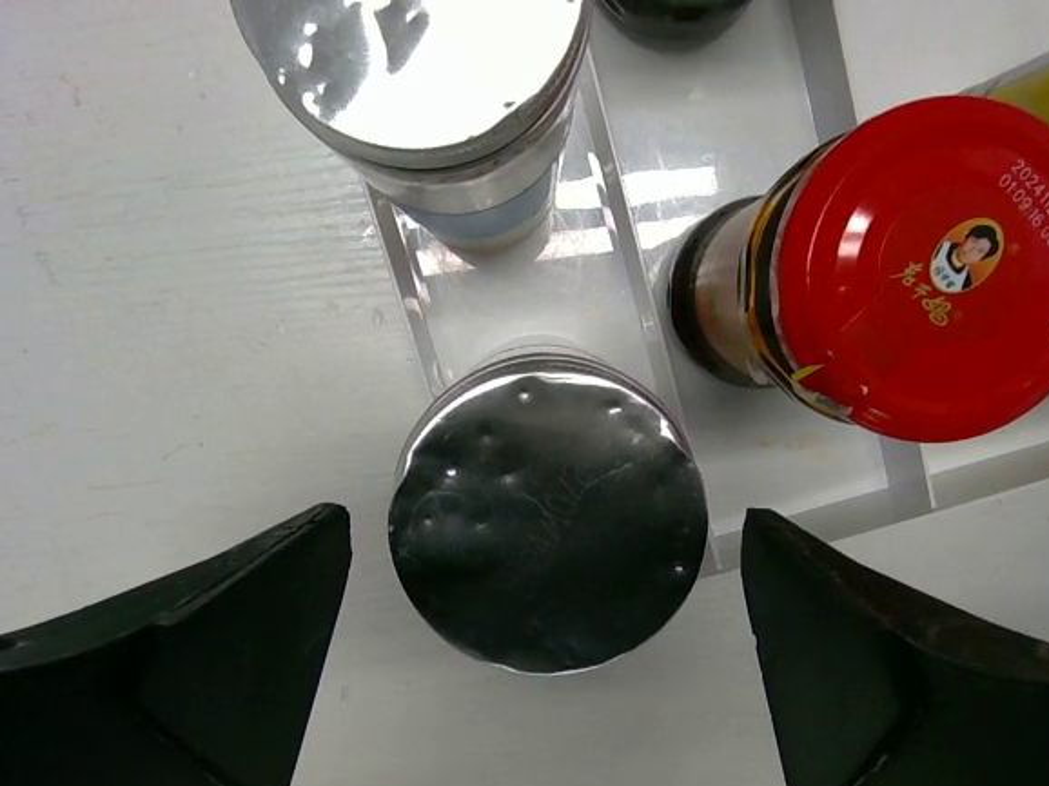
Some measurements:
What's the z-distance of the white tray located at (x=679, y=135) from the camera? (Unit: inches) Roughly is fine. About 10in from the camera.
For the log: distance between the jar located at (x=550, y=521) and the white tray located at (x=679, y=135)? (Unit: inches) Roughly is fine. roughly 7in
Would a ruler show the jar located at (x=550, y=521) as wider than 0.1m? No.
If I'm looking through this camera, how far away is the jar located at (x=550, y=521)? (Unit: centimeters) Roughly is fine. About 12cm.
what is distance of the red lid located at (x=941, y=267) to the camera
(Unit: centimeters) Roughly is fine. It's 13cm away.
